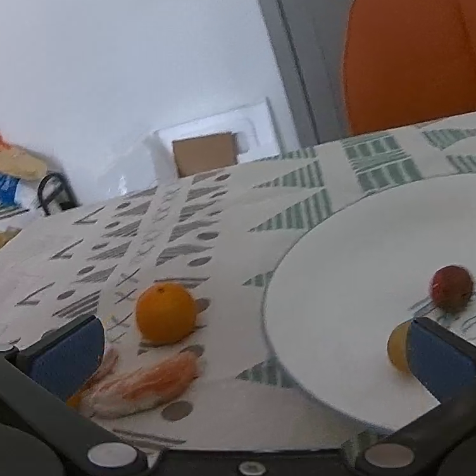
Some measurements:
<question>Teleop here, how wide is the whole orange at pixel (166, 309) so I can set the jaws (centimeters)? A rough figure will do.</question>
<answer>About 4cm.</answer>
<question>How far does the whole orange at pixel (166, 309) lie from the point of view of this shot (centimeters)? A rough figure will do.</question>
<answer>Around 29cm.</answer>
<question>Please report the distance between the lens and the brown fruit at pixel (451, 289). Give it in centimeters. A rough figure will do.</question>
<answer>Approximately 24cm.</answer>
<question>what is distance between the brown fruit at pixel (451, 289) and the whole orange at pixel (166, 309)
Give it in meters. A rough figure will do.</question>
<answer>Looks like 0.17m.</answer>
